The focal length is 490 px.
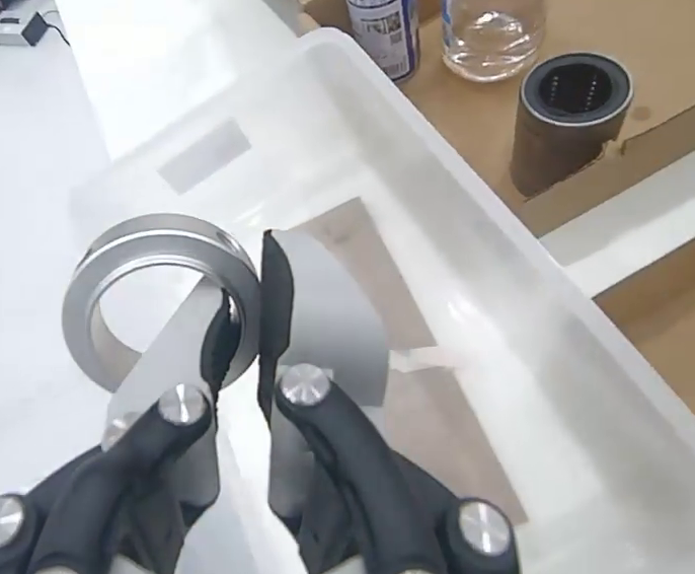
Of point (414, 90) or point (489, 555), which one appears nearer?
point (489, 555)

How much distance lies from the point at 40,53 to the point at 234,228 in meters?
2.069

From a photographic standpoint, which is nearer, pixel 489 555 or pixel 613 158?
pixel 489 555

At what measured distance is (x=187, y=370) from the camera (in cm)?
9.2

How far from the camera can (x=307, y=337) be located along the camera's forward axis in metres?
0.098

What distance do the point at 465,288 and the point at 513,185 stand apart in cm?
7.7

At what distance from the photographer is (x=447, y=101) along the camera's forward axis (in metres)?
0.364

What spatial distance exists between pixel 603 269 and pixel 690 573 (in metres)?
0.174

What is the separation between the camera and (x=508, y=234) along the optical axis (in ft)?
0.700

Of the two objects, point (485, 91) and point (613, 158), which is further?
point (485, 91)

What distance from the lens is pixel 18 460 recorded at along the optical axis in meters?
1.070

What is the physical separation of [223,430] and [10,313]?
133.2 centimetres

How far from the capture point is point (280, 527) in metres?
0.272

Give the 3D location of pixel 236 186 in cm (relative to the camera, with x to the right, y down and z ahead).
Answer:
(-8.6, -7.9, 37.4)

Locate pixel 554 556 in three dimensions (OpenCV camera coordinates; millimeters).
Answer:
(97, 127, 249)

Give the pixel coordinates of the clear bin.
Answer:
(490, 211)

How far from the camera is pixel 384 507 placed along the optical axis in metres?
0.072

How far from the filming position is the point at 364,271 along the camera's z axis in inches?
12.78
